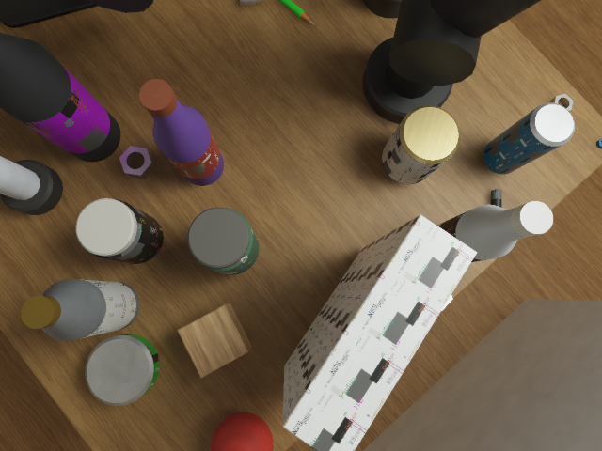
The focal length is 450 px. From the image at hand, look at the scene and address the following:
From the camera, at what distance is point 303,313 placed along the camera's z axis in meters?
0.614

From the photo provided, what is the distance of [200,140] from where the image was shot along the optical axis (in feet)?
1.626

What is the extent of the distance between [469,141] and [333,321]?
378mm

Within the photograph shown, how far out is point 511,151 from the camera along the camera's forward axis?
0.579 meters

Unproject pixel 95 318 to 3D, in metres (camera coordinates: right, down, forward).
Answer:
(-0.214, 0.096, 0.472)

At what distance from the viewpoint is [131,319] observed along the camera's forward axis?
58.9 centimetres

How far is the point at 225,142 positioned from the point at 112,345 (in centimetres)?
30.7

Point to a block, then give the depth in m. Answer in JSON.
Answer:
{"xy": [214, 339], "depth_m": 0.543}

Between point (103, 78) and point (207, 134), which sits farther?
point (103, 78)

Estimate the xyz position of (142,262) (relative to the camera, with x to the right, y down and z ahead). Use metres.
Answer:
(-0.211, 0.050, 0.605)

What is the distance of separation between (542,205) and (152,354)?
0.475m

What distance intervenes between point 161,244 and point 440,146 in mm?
381

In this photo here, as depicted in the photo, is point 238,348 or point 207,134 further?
point 238,348

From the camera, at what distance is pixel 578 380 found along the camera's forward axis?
0.845 m

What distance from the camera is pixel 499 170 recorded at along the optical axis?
0.634 m

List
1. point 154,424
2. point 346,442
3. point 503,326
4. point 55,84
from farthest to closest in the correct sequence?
point 503,326, point 154,424, point 55,84, point 346,442

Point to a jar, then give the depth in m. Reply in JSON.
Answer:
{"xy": [223, 241], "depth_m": 0.487}

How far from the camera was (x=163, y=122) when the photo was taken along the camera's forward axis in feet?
1.439

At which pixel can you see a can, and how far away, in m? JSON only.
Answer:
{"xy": [420, 144], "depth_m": 0.538}

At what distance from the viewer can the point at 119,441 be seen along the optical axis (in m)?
0.583

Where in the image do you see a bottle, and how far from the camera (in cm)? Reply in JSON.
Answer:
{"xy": [182, 134], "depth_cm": 47.0}
